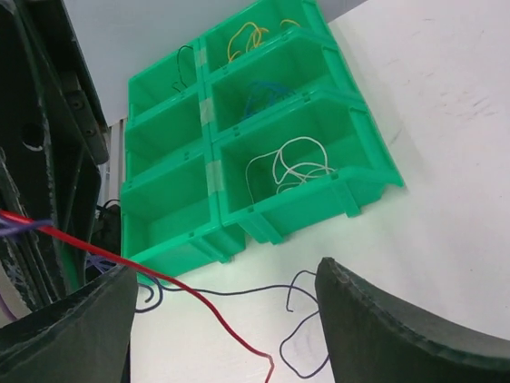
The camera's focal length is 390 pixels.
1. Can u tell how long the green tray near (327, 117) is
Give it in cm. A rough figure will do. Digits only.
19
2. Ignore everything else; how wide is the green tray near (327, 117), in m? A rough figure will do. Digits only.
0.13
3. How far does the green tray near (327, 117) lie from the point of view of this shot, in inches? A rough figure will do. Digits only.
18
